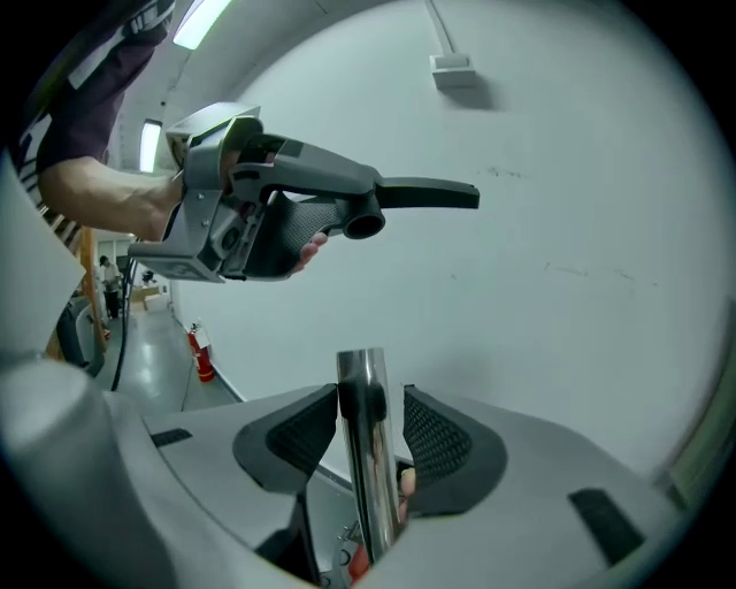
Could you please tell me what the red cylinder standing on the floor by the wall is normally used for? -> Putting out fires.
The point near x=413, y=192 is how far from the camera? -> about 5.7 inches
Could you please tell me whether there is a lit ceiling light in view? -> Yes, there is.
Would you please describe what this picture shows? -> A wide-angle view shows a gripper's jaws around a shiny metal tube, while a person's arm holds a grey and black handheld device in front of a pale wall, with a corridor in the background.
